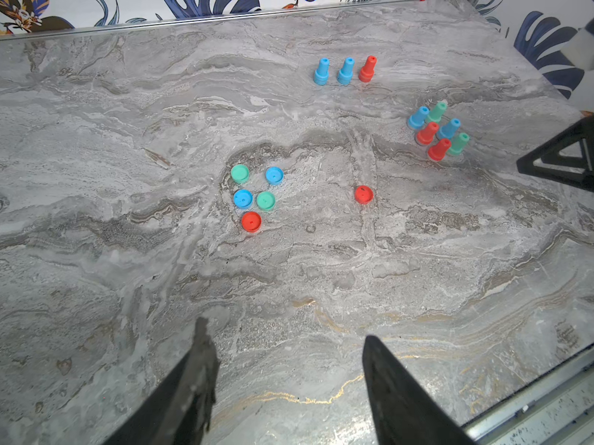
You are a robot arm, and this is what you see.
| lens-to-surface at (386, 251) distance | 35 centimetres. |
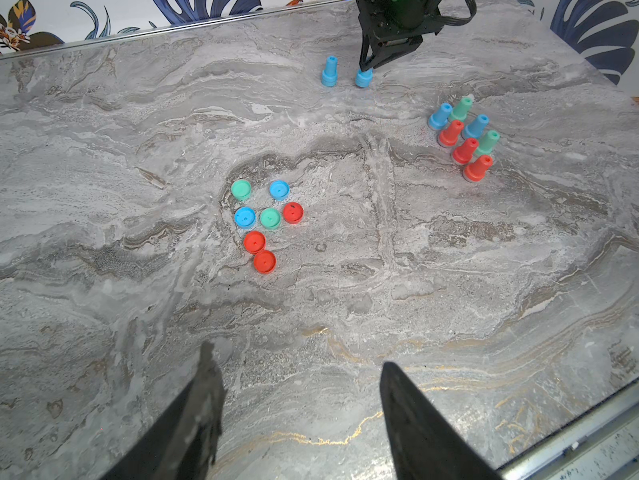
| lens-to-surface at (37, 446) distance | 23 centimetres. |
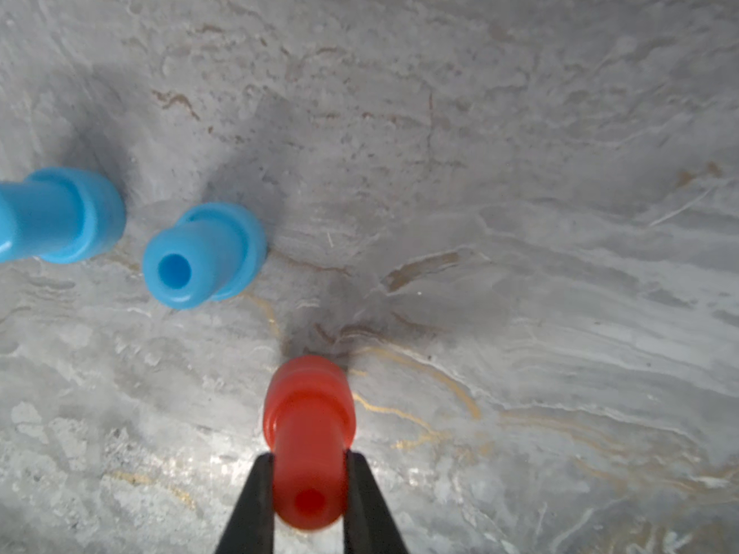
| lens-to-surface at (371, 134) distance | 11 centimetres. |
